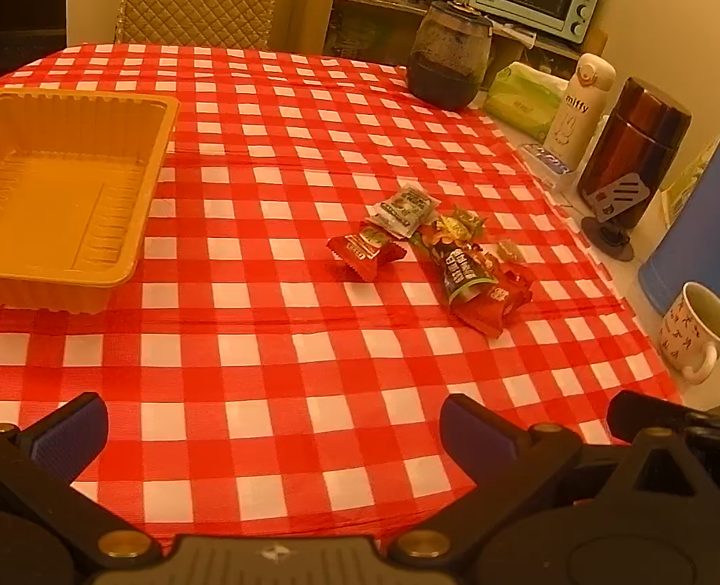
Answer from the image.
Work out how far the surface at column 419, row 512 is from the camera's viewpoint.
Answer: I'd say 11.9 inches.
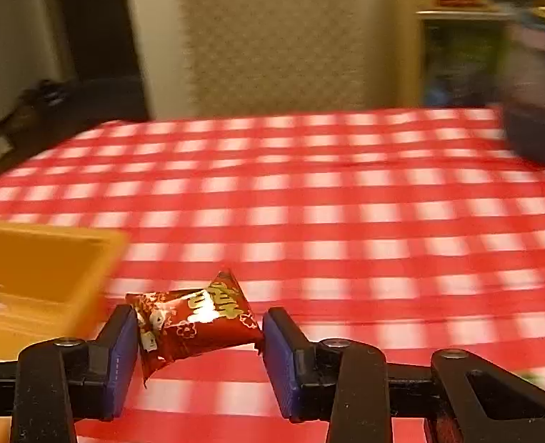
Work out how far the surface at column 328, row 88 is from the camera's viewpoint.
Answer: I'd say 49.4 inches.
